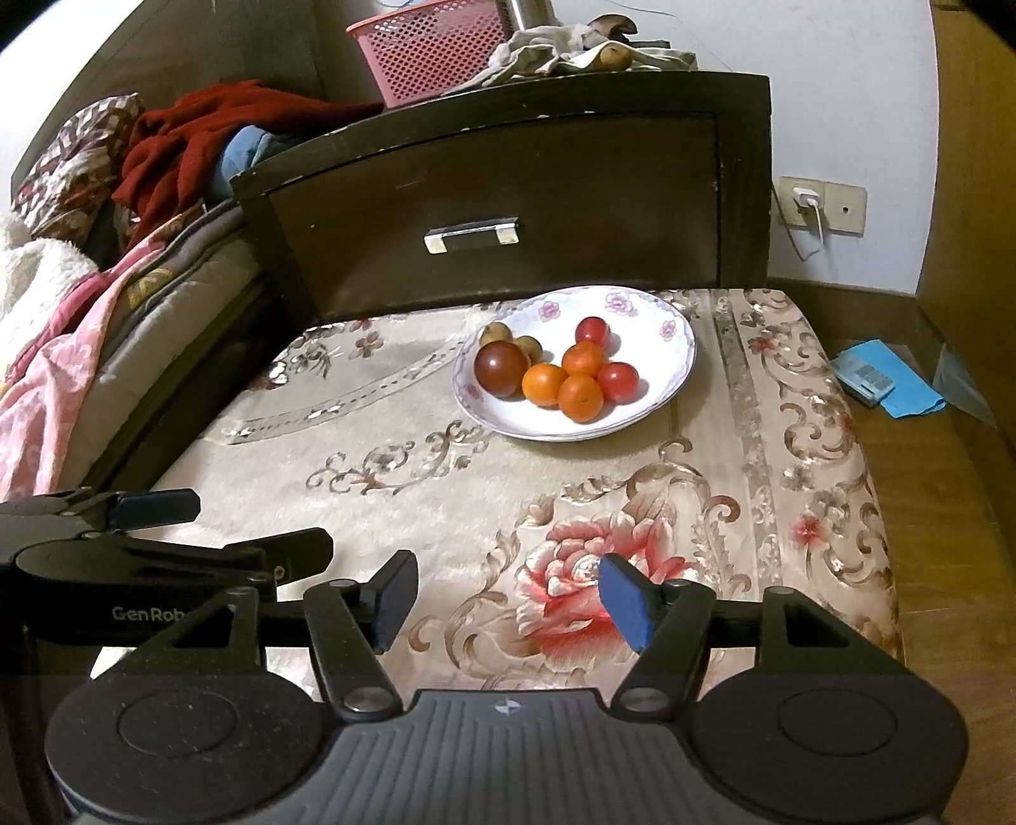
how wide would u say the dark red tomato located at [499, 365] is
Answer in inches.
Just about 1.5 inches.
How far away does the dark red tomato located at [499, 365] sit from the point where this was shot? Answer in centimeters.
Its depth is about 33.6 centimeters.
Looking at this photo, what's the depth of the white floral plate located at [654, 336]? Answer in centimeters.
Around 35.3 centimeters.
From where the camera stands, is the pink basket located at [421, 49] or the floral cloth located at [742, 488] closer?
The floral cloth.
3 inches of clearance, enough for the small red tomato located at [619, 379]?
Yes
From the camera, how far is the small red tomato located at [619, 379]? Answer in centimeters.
The depth is 31.1 centimeters.
